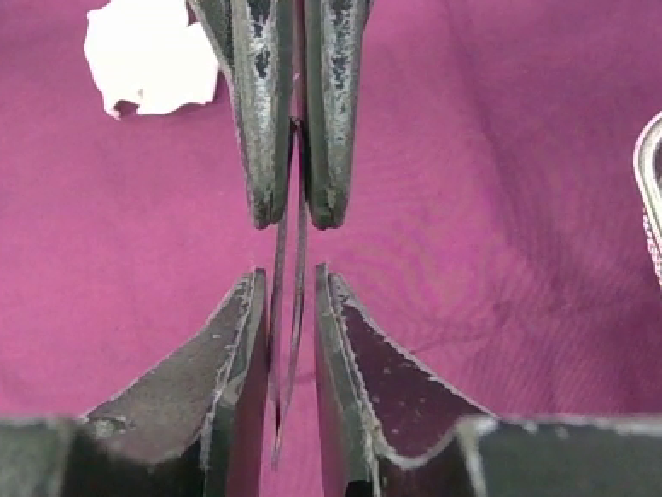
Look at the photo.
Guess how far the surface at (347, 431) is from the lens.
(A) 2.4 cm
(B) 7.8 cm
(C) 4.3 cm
B
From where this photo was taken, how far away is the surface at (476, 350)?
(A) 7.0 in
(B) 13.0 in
B
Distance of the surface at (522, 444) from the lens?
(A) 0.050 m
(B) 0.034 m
B
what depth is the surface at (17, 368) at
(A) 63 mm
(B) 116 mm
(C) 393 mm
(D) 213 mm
C
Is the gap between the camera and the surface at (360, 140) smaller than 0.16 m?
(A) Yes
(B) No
B
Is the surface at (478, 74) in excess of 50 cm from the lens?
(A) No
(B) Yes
A
